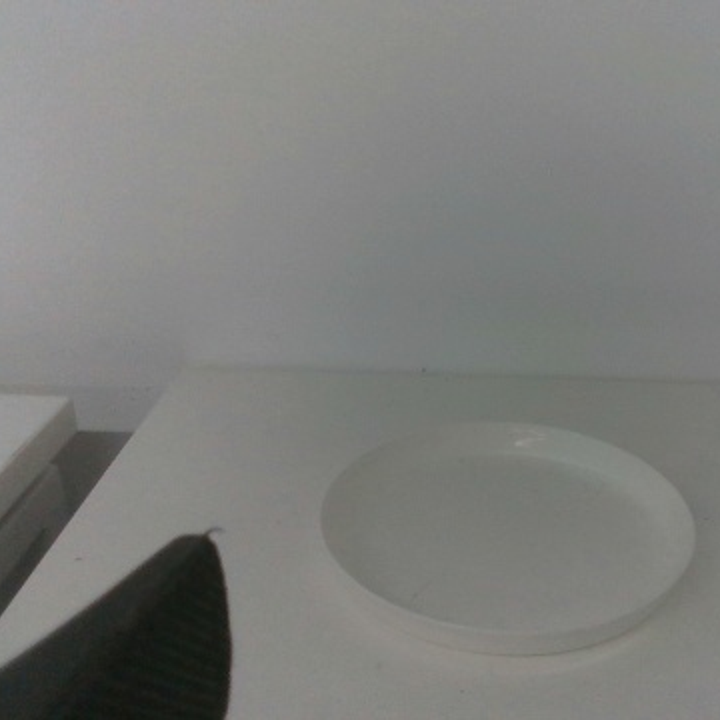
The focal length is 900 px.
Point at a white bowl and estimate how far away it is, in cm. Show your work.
Position in the image: (507, 531)
Edge pixels: (322, 504), (684, 569)
Apparent size = √((684 - 322)² + (569 - 504)²) = 368 px
Physical size ≈ 18.7 cm
Distance = focal length · physical size / apparent size = 900 · 18.7 / 368 = 45.7 cm
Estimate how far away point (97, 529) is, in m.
0.475
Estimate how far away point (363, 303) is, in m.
0.638
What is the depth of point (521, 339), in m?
0.649
